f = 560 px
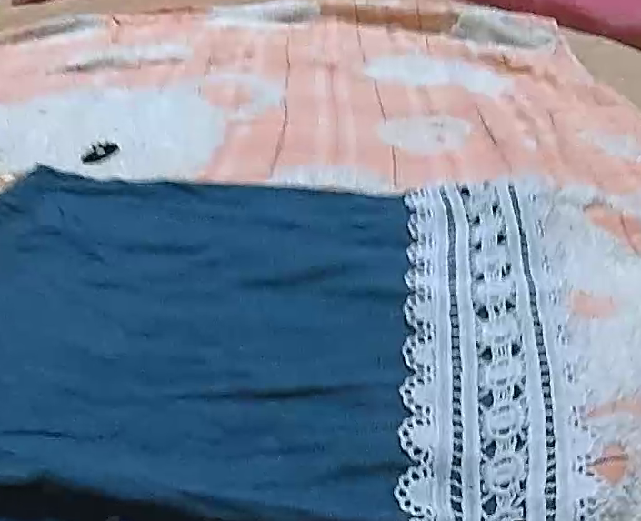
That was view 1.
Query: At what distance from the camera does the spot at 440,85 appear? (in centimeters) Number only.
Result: 48
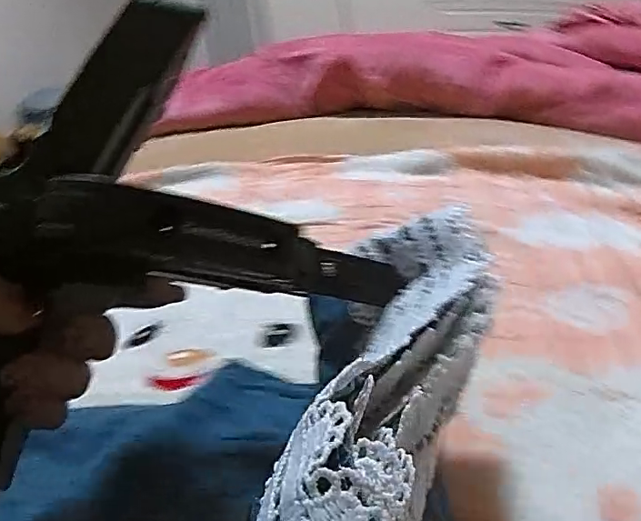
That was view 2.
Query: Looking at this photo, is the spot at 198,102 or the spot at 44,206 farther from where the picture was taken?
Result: spot at 198,102
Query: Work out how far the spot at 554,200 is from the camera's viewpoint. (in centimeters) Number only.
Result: 56
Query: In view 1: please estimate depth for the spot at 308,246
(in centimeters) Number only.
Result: 26
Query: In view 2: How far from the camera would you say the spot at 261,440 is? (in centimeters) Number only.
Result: 27
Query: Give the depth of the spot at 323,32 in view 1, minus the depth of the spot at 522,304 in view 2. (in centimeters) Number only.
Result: 20
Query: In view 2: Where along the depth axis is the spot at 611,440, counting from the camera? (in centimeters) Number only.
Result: 26
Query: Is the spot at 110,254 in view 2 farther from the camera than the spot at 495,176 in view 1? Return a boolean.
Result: False
